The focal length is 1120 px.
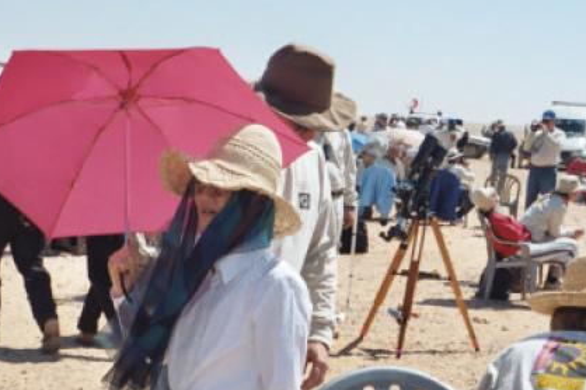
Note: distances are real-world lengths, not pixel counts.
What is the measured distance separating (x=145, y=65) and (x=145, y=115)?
0.55ft

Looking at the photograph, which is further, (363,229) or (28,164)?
(363,229)

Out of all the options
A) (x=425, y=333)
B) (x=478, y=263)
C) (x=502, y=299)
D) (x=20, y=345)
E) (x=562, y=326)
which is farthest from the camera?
(x=478, y=263)

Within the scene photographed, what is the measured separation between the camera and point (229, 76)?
3580 mm

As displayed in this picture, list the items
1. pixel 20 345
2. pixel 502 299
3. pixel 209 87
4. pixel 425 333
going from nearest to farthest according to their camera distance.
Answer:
pixel 209 87 < pixel 20 345 < pixel 425 333 < pixel 502 299

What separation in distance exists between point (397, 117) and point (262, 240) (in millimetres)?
37429

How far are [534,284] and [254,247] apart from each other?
9567 mm

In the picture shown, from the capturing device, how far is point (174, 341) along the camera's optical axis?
2.92 metres

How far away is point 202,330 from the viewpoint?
2856mm

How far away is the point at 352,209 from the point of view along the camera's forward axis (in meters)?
9.96

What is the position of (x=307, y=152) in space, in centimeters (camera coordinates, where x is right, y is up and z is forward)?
(5, 14, 370)

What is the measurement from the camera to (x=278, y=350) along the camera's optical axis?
279 cm

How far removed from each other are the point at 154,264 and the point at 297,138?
0.94 meters

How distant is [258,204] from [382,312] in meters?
8.57

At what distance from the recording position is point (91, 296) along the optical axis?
28.6 ft

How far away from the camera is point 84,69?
3598 millimetres

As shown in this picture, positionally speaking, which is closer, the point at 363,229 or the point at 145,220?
the point at 145,220

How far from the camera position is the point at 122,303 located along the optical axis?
10.2ft

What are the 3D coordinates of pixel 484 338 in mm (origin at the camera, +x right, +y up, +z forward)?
(1726, -1301, 10253)

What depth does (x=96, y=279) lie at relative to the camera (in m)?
8.28

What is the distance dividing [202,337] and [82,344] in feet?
20.1

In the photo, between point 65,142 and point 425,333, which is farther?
point 425,333

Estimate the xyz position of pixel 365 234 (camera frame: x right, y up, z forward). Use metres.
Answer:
(1.02, -0.57, 16.11)
